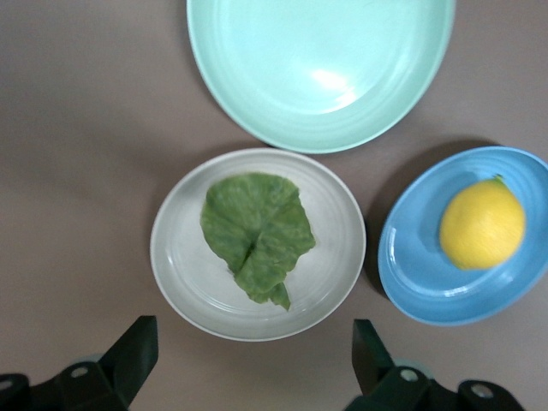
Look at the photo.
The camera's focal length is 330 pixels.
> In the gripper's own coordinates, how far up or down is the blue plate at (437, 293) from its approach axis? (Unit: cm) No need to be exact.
down: 5
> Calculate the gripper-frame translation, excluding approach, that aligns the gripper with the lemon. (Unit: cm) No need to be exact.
right: 19; up: 4
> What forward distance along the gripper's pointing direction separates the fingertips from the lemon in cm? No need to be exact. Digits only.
14
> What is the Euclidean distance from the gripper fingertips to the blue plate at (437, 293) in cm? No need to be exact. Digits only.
27
